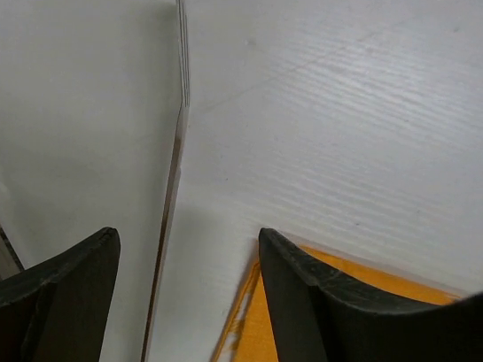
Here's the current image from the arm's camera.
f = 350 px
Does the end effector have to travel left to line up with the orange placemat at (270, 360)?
No.

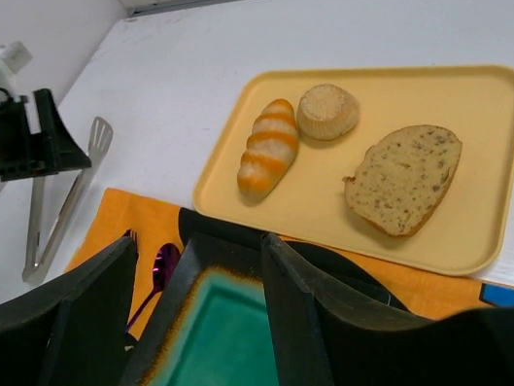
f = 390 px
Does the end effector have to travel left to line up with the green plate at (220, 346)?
No.

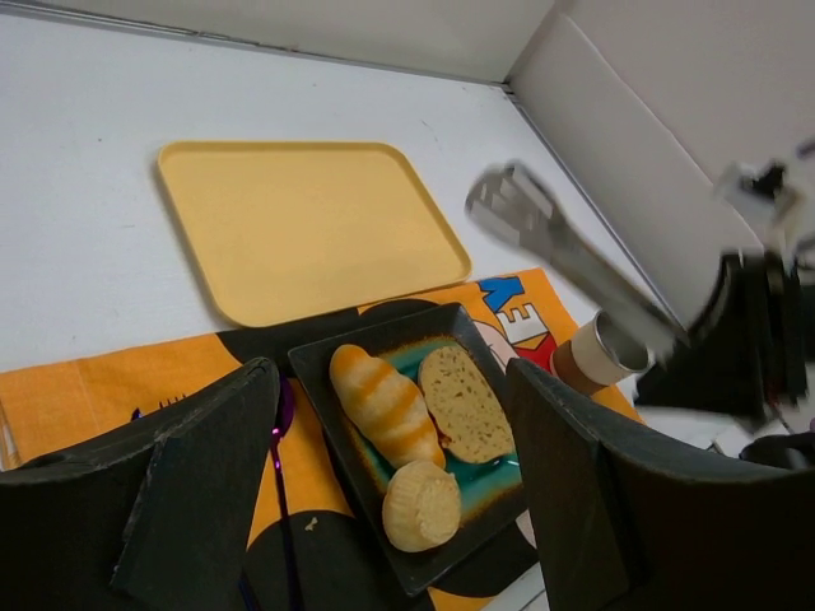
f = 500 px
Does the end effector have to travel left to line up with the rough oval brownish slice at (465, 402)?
No.

